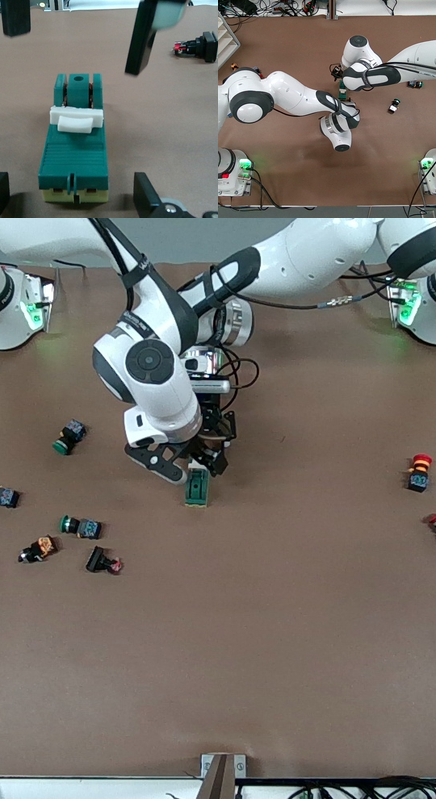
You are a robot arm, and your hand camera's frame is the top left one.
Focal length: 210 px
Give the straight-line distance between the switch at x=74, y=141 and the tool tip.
It's 0.039 meters.
